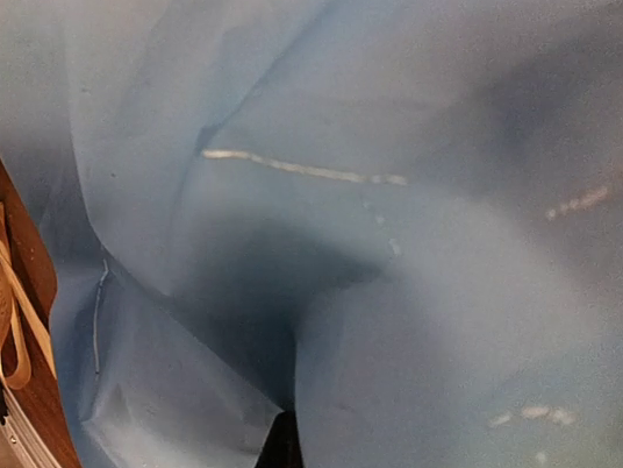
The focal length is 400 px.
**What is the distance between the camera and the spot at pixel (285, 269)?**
7.6 centimetres

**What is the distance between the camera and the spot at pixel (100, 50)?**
9.2 centimetres

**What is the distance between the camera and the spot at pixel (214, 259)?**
8.4 centimetres

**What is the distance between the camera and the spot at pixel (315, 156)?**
6.9 centimetres

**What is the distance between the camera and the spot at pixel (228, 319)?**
9.0 centimetres

